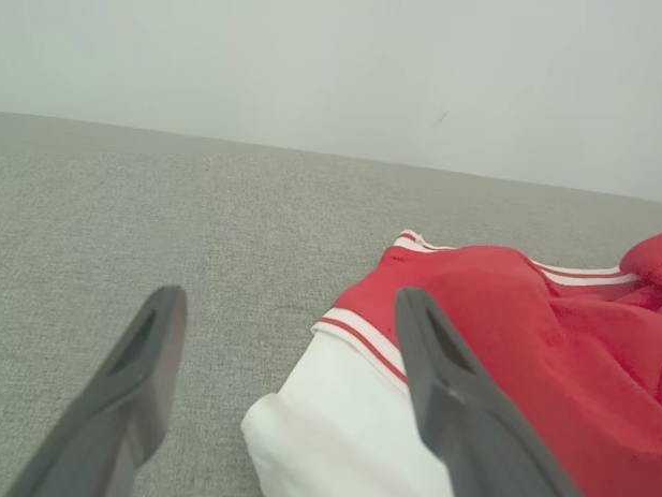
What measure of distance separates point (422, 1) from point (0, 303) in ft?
1.763

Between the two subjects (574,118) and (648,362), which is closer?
(648,362)

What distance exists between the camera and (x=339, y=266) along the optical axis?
0.297 meters

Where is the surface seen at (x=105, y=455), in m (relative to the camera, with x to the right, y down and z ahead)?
(-0.032, 0.029, 0.068)

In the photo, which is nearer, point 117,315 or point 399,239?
point 117,315

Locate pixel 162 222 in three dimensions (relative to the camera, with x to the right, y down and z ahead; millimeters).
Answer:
(-100, -16, 300)

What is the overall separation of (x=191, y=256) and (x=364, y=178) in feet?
0.603

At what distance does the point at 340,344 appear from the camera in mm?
231

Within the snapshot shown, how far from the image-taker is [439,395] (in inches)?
3.37

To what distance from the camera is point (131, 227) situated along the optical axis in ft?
0.951

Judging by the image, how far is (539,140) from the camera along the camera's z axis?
2.292 feet

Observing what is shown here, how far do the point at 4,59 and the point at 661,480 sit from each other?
2.201 ft

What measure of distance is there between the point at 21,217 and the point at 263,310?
0.154 m

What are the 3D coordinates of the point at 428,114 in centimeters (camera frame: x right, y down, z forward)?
(11.6, -16.3, 66.1)

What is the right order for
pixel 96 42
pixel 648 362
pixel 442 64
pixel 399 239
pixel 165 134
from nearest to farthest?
pixel 648 362 < pixel 399 239 < pixel 165 134 < pixel 96 42 < pixel 442 64

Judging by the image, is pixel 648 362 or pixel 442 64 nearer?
pixel 648 362

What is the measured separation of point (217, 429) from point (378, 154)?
1.723 feet

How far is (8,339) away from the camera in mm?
207

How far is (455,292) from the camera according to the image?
236mm

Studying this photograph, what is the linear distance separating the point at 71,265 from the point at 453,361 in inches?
8.75

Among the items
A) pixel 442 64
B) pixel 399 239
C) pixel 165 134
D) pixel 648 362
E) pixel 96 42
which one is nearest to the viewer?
pixel 648 362

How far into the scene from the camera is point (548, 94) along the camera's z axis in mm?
671

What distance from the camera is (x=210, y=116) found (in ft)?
2.031
